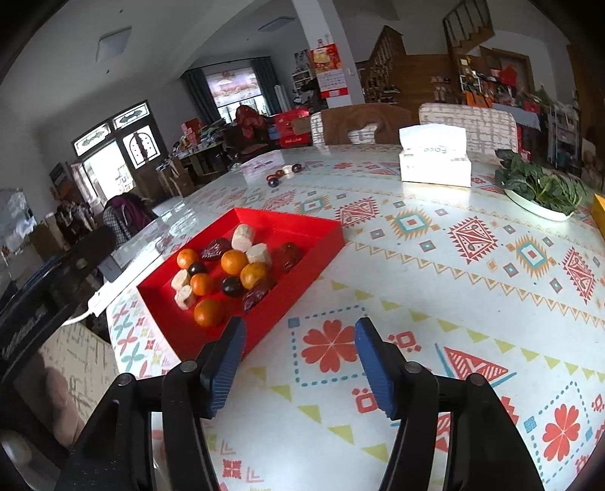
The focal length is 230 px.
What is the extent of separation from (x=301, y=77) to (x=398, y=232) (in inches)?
277.74

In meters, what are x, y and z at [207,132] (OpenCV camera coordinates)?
(-1.595, -2.249, 3.388)

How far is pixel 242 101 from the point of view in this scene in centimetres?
505.0

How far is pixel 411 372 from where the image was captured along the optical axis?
7.2cm

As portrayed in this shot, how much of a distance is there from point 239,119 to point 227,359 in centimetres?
391.4

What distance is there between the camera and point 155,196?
4279 millimetres

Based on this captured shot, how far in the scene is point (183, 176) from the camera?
12.634 feet

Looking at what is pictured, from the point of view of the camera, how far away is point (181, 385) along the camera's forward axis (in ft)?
0.205

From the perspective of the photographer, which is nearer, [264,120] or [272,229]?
[272,229]

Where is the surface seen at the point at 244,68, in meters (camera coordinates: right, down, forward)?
(-1.503, -5.306, 4.631)

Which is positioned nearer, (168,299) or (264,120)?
(168,299)

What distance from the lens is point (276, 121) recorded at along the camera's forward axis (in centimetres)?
258.2

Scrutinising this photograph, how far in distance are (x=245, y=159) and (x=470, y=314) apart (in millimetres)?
3614

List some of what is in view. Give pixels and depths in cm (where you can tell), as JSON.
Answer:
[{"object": "shallow red tray", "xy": [318, 241]}, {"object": "white tissue box", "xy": [435, 160], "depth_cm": 33.4}]

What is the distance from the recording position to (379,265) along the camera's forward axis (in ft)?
0.836

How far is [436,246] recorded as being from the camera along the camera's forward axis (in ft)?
0.817

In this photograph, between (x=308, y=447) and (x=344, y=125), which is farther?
(x=344, y=125)

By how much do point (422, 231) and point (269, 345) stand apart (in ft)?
0.777
